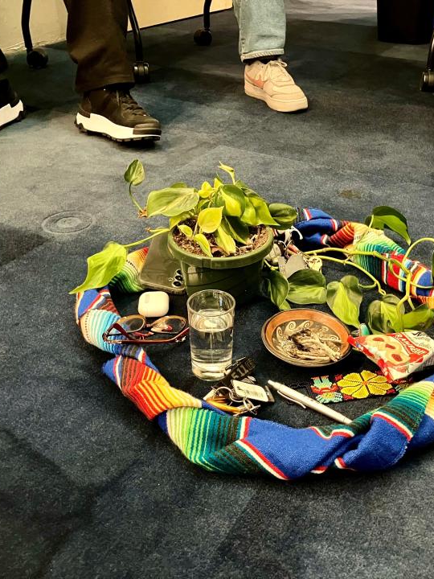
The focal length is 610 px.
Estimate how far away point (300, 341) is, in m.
0.940
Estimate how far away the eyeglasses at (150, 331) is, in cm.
94.9
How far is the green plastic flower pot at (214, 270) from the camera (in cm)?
93.4
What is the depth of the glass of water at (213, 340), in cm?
86.9
